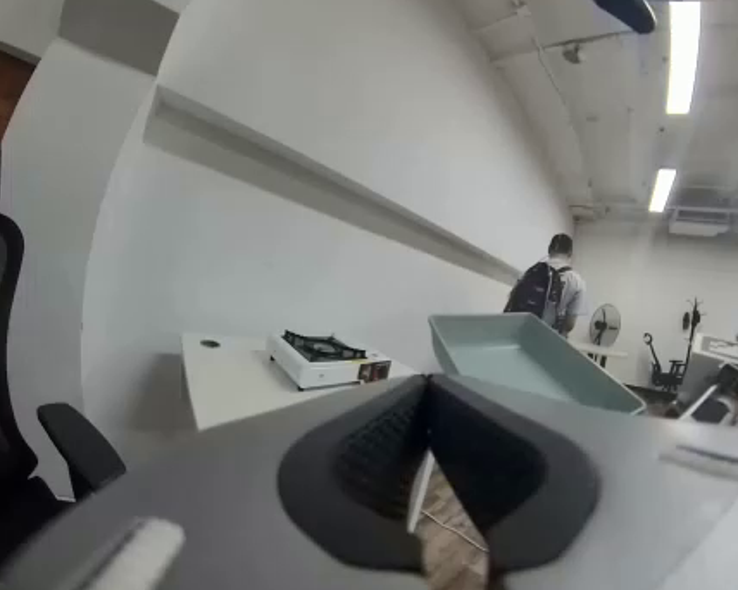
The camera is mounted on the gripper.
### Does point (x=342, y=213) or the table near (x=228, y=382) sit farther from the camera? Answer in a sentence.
Point (x=342, y=213) is deeper.

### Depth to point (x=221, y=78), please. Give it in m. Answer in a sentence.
The depth is 0.641 m.

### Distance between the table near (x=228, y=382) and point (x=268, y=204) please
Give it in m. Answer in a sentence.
I get 0.674 m.

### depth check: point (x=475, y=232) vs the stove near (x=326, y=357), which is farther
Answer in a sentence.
The more distant is point (x=475, y=232).

